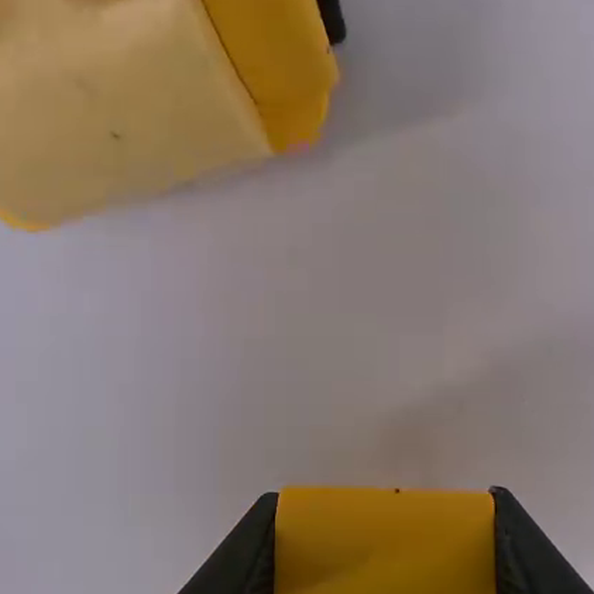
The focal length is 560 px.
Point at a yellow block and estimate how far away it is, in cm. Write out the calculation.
Location: (387, 570)
Edges: (275, 570), (494, 570)
Size in the image = 494 − 275 = 219 px
Real size ≈ 3.2 cm
Depth = focal length × real size ÷ size in the image = 560 × 3.2 ÷ 219 = 8.2 cm
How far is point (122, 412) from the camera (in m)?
0.111
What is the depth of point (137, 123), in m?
0.061
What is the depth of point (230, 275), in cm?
10.1
